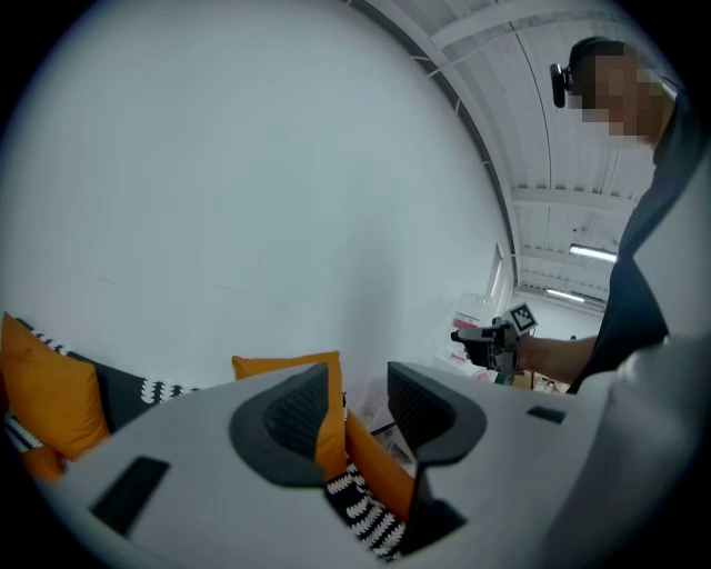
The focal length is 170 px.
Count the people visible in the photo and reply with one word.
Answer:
One
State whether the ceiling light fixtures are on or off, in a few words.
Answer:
They are on.
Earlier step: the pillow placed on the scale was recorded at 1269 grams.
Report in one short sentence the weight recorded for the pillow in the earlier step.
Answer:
The pillow was recorded at 1269 grams.
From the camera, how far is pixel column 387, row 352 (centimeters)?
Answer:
86.2 cm
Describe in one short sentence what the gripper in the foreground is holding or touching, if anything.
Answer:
The gripper's jaws are open and holding nothing.
